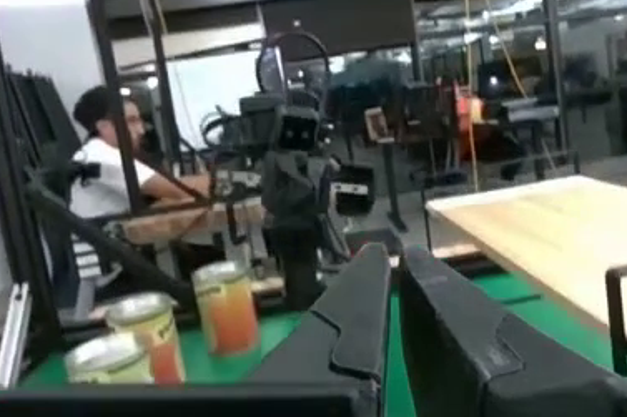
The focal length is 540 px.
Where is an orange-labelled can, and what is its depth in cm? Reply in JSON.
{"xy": [223, 283], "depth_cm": 66.3}
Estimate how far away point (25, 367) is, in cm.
73.2
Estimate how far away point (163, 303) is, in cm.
59.6
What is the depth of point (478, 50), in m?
4.96
